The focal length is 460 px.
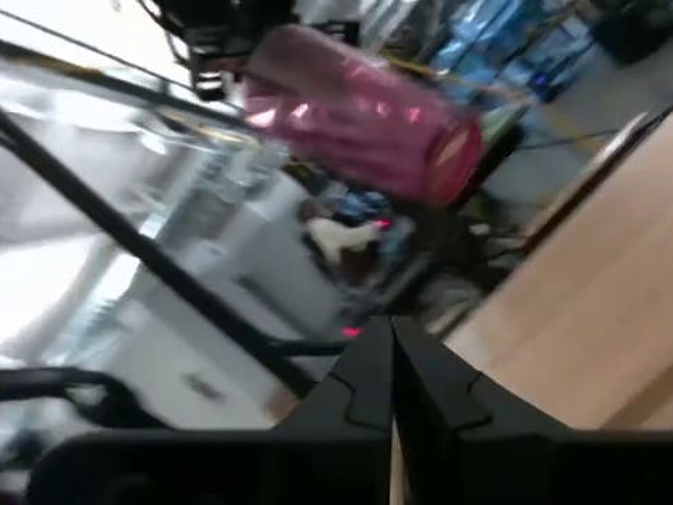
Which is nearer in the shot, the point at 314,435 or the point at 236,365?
the point at 314,435

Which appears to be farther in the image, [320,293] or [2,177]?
[320,293]

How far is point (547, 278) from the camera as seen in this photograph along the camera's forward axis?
0.303 metres

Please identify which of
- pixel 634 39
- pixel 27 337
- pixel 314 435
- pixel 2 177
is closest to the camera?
pixel 314 435

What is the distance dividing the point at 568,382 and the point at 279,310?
492.6cm

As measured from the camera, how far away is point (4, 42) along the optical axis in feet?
5.626

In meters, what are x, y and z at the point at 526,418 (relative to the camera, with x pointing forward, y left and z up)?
(0.060, -0.026, -0.022)

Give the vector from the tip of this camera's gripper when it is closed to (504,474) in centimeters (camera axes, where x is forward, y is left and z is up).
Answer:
(-6.2, -0.3, -0.4)

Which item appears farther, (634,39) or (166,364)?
(166,364)

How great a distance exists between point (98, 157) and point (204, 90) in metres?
4.089

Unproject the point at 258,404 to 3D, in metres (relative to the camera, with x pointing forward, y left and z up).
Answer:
(5.082, 0.861, -1.694)

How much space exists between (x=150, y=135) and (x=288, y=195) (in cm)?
146.9

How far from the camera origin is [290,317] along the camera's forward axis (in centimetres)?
505.2

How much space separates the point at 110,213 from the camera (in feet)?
2.625

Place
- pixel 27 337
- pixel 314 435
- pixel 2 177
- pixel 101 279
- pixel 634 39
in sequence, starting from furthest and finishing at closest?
pixel 101 279, pixel 27 337, pixel 634 39, pixel 2 177, pixel 314 435

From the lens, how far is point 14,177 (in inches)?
140.26

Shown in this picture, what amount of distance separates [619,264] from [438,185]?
0.358 feet

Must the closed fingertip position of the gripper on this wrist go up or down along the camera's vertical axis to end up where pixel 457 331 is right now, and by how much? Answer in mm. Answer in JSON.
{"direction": "down", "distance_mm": 44}

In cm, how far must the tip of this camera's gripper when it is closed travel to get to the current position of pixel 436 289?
103.7

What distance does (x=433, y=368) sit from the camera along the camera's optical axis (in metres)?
0.077

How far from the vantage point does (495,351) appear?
11.46 inches

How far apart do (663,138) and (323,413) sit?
360mm

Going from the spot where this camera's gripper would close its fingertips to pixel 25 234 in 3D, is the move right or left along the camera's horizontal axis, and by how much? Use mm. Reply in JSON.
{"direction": "left", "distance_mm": 2643}

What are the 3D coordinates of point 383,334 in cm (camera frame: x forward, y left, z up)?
(9.3, -1.0, -1.7)

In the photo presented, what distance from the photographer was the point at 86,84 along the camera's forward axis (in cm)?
210.1

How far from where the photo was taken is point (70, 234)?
14.245 ft

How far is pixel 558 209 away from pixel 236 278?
4.499m
